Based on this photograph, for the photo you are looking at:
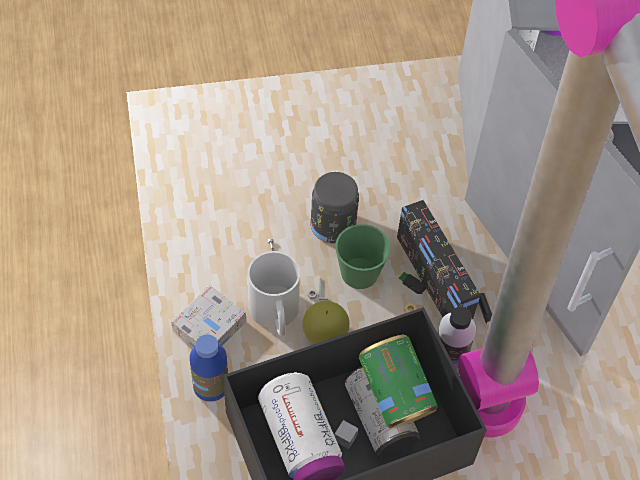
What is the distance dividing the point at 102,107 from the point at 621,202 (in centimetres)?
183.2

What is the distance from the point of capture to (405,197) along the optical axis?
1.860 metres

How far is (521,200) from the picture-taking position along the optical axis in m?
1.680

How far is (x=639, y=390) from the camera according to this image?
1.682m

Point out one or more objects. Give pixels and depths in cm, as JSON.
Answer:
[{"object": "can", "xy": [397, 381], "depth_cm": 151.0}]

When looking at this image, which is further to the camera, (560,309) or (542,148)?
(560,309)

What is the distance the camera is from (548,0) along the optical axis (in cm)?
156.5

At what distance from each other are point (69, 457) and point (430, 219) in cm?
112.0

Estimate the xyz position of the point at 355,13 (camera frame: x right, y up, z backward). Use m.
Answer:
(0.100, 0.636, -3.196)

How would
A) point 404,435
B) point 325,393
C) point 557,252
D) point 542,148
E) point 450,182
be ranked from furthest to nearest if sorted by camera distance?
point 450,182
point 325,393
point 404,435
point 557,252
point 542,148

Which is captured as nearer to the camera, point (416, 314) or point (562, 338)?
point (416, 314)

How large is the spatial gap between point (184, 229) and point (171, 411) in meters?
0.315

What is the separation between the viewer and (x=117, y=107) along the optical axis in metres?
2.979

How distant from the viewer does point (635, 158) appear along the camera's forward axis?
6.279ft

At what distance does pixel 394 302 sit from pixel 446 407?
19.6 centimetres

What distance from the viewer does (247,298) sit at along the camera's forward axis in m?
1.744

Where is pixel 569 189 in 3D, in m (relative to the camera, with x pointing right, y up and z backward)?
(0.259, 0.052, -1.180)

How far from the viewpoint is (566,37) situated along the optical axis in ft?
3.373
